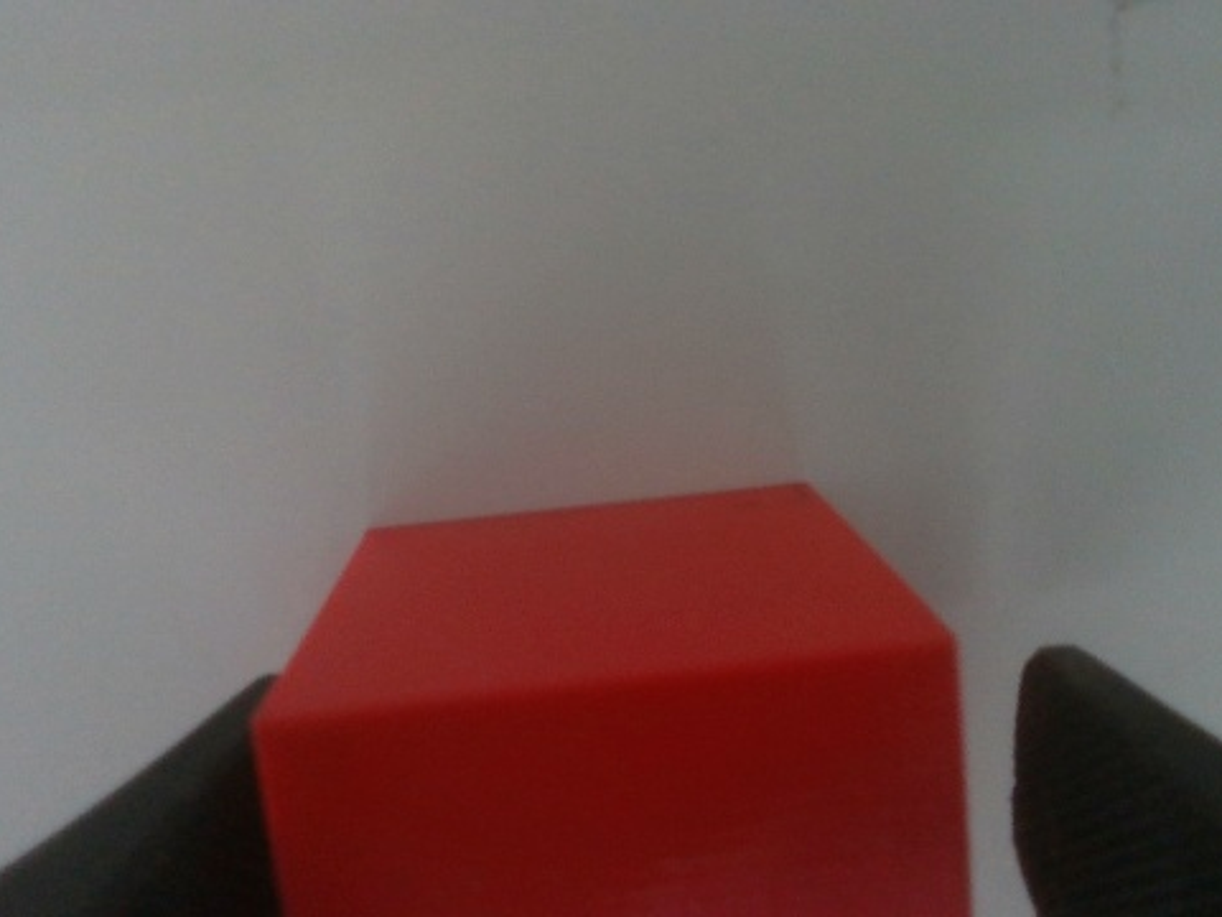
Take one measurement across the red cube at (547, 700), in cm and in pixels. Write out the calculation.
Actual span ≈ 5.8 cm
Opposite edges: (266, 700), (955, 700)
Apparent span = 955 − 266 = 689 px
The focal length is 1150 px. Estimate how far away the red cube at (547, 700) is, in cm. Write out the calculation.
Depth = focal length × actual span ÷ apparent span = 1150 × 5.8 ÷ 689 = 9.7 cm
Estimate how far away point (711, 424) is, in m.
0.14
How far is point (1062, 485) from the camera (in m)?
0.14
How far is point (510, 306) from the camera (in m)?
0.13
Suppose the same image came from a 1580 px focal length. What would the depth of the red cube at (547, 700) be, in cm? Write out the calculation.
Depth = focal length × actual span ÷ apparent span = 1580 × 5.8 ÷ 689 = 13.3 cm
